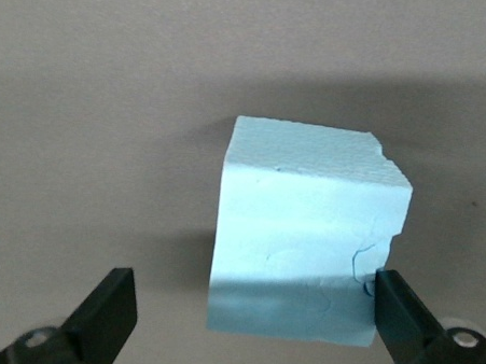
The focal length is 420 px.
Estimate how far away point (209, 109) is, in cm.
17.4
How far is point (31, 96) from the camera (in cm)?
17.5
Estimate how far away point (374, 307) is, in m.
0.145
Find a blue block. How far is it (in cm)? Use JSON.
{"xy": [314, 201], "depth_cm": 13.1}
